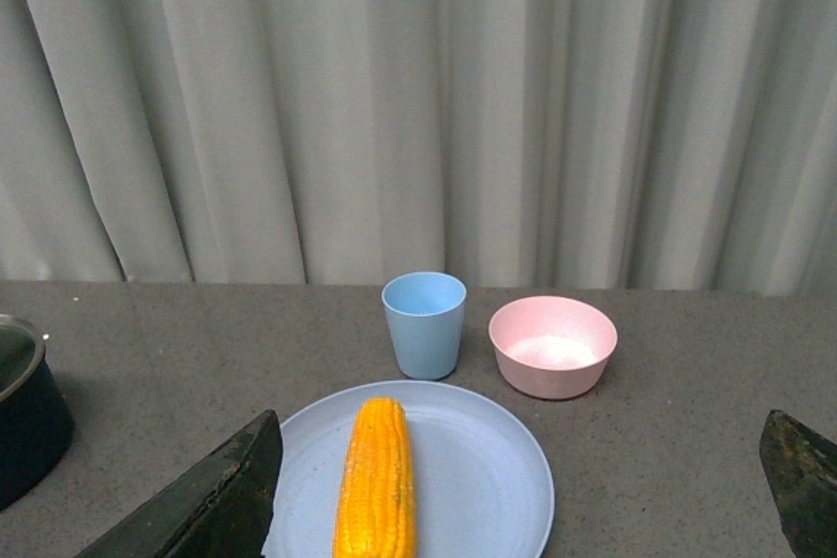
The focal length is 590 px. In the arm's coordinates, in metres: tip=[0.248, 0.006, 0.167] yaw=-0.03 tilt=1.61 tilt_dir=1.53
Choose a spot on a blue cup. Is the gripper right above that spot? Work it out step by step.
Blue cup: at (425, 322)
Spot straight below the gripper: below the image
Gap right in the image ~ -0.044 m
Gap up in the image ~ 0.359 m
Image right, in the arm's axes = (cos(yaw), sin(yaw)) = (cos(-0.03), sin(-0.03)) = (1.000, -0.030)
Image up, in the arm's axes = (-sin(yaw), cos(yaw)) = (0.030, 1.000)
Move = gap right * image right + gap up * image up = -0.044 * (1.000, -0.030) + 0.359 * (0.030, 1.000) = (-0.033, 0.360) m
Target = tip + move = (0.248, 0.006) + (-0.033, 0.360) = (0.215, 0.366) m
Distance to move = sqrt((-0.033)**2 + 0.360**2) = 0.362 m
Lined up (within 0.02 m)? 0.362 >= 0.02, so no
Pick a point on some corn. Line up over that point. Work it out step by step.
Corn: at (375, 492)
Spot straight below the gripper: below the image
Gap right in the image ~ -0.069 m
Gap up in the image ~ 0.195 m
Image right, in the arm's axes = (cos(yaw), sin(yaw)) = (cos(-0.03), sin(-0.03)) = (1.000, -0.030)
Image up, in the arm's axes = (-sin(yaw), cos(yaw)) = (0.030, 1.000)
Move = gap right * image right + gap up * image up = -0.069 * (1.000, -0.030) + 0.195 * (0.030, 1.000) = (-0.063, 0.197) m
Target = tip + move = (0.248, 0.006) + (-0.063, 0.197) = (0.185, 0.203) m
Distance to move = sqrt((-0.063)**2 + 0.197**2) = 0.207 m
Lined up already (within 0.02 m)? 0.207 >= 0.02, so no
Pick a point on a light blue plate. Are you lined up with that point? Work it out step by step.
Light blue plate: at (490, 514)
Spot straight below the gripper: below the image
Gap right in the image ~ 0.007 m
Gap up in the image ~ 0.216 m
Image right, in the arm's axes = (cos(yaw), sin(yaw)) = (cos(-0.03), sin(-0.03)) = (1.000, -0.030)
Image up, in the arm's axes = (-sin(yaw), cos(yaw)) = (0.030, 1.000)
Move = gap right * image right + gap up * image up = 0.007 * (1.000, -0.030) + 0.216 * (0.030, 1.000) = (0.013, 0.216) m
Target = tip + move = (0.248, 0.006) + (0.013, 0.216) = (0.261, 0.222) m
Distance to move = sqrt(0.013**2 + 0.216**2) = 0.216 m
Lined up (within 0.02 m)? 0.216 >= 0.02, so no
